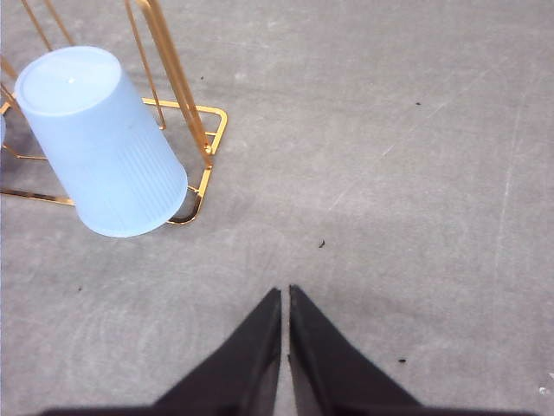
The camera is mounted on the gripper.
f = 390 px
Give the 3D distance separating point [174, 331] and point [111, 68].
[1] 0.184 m
[2] 0.318 m
[3] 0.548 m
[4] 0.107 m
[1]
What's the depth of point [498, 378] in this frame?
[1] 0.129 m
[2] 0.560 m
[3] 0.269 m
[3]
Give me the depth of point [111, 68].
[1] 0.218 m
[2] 0.146 m
[3] 0.490 m
[4] 0.327 m
[1]
How far into the scene is point [392, 53], counting from the camera?
[1] 0.208 m
[2] 0.427 m
[2]
Depth ordering question: point [174, 331] in front of point [369, 74] relative to the camera?
[1] No
[2] Yes
[2]
Which is the far one, point [62, 365] or point [299, 29]?
[1] point [62, 365]
[2] point [299, 29]
[2]
What's the spatial distance between point [62, 365] and point [392, 53]?
[1] 0.420 m
[2] 0.227 m
[1]
